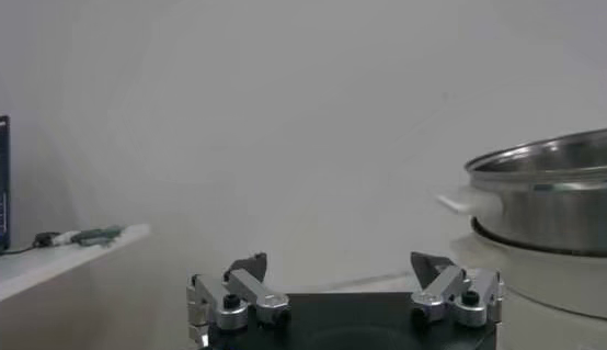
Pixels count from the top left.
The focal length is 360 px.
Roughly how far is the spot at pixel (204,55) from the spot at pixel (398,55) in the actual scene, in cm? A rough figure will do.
about 37 cm
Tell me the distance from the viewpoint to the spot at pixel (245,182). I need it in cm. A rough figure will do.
about 72 cm
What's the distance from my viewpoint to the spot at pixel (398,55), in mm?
about 657 mm
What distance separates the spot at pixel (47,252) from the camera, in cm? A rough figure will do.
about 53 cm
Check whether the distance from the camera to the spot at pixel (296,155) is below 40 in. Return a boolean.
true
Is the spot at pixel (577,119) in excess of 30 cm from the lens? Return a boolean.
true
